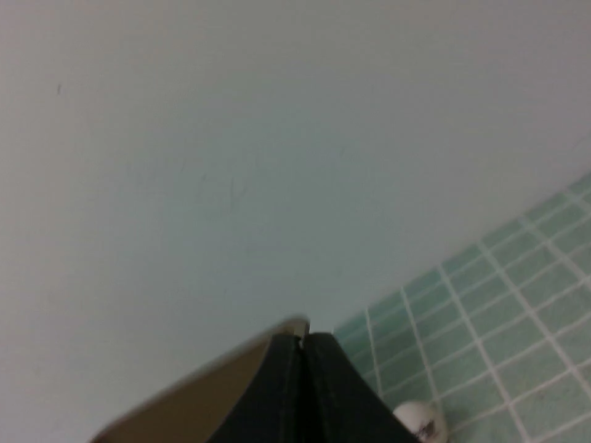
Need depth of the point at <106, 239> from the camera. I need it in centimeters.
~60.8 cm
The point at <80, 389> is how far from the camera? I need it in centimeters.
~70.1 cm
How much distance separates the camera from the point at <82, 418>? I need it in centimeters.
~72.2 cm
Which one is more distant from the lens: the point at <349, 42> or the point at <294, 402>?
The point at <349, 42>
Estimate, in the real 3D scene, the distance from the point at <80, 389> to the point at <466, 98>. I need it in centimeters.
~56.8 cm
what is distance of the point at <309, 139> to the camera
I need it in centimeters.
~55.5 cm
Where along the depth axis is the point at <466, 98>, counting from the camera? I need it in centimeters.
~53.6 cm
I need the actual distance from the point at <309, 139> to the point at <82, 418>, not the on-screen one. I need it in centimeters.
~47.8 cm
